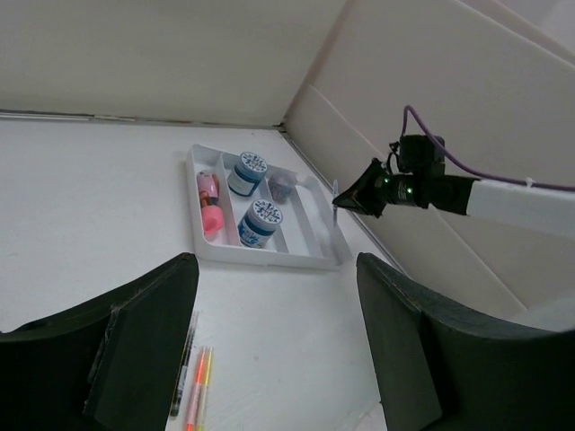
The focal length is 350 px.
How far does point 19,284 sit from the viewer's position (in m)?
0.417

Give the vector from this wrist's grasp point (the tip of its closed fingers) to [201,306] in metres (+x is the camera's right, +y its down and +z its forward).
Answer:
(-0.125, 0.112, 0.372)

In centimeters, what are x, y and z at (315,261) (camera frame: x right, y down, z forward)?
(5.0, 8.0, 68.4)

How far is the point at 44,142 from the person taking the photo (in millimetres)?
579

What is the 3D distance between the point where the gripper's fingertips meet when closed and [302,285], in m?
0.518

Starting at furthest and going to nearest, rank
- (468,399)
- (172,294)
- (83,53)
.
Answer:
(83,53) → (172,294) → (468,399)

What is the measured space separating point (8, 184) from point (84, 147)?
14.8cm

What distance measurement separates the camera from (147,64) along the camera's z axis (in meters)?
0.686

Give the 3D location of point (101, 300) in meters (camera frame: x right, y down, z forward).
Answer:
(-0.050, 0.021, 0.093)

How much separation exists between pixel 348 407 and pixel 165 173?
0.517 metres

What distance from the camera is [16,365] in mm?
51

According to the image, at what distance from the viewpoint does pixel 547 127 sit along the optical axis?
661mm

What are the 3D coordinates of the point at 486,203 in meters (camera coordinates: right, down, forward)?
(0.282, -0.025, 0.501)

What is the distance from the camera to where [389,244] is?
3.053ft

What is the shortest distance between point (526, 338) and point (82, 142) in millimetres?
719

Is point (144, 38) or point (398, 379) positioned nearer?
point (398, 379)

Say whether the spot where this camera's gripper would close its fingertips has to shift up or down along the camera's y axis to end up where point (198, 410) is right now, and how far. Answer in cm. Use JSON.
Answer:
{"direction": "down", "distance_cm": 21.4}

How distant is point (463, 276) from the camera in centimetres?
81.9

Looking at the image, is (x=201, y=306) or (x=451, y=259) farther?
(x=451, y=259)

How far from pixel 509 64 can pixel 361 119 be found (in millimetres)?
349

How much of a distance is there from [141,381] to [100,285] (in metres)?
0.432

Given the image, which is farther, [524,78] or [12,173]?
[524,78]

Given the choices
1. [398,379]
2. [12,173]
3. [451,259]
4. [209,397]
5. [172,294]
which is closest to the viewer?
[398,379]

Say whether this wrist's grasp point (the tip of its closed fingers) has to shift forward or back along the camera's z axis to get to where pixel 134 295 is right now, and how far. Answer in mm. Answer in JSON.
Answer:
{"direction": "back", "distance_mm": 55}

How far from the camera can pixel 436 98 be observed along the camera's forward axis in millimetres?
792

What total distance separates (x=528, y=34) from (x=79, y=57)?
2.690 ft

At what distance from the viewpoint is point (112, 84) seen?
673mm
